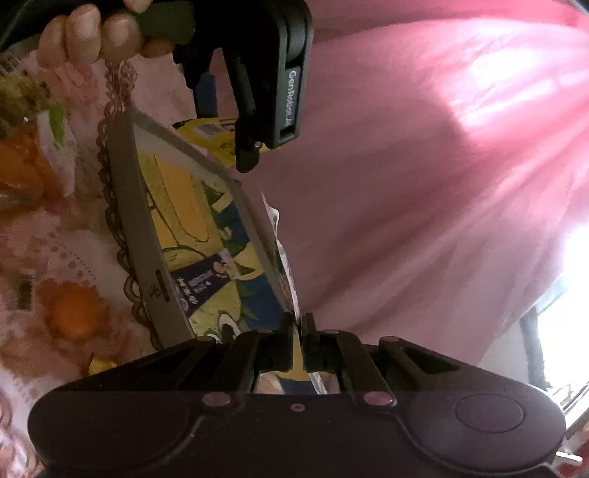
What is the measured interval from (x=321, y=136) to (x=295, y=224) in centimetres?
21.8

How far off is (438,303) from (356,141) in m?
0.390

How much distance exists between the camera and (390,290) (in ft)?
1.538

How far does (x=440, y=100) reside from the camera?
1.786ft

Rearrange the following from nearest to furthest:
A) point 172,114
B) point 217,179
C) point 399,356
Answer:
1. point 399,356
2. point 172,114
3. point 217,179

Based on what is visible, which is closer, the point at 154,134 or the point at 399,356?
the point at 399,356

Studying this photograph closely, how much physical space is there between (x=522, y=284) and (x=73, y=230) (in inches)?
28.78

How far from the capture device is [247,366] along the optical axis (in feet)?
0.233

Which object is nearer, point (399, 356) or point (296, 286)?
point (399, 356)

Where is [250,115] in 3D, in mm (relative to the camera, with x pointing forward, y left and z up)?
(141, 27, 79)

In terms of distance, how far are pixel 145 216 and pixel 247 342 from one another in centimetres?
15.4

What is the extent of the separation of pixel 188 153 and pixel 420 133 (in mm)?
518

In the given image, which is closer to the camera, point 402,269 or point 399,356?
point 399,356

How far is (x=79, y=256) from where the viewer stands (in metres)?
0.154

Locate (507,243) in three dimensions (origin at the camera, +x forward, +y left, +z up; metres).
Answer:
(0.465, -0.449, 0.022)

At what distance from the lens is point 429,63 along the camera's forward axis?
1.652ft

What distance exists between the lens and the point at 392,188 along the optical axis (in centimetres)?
54.9

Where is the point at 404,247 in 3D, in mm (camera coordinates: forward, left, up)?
(465, -190, 11)

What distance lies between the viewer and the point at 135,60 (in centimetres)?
32.3

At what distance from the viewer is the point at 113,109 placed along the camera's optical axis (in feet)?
0.778

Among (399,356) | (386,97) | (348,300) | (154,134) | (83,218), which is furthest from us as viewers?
(386,97)

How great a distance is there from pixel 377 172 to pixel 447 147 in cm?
19.9

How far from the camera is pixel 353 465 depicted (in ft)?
0.121
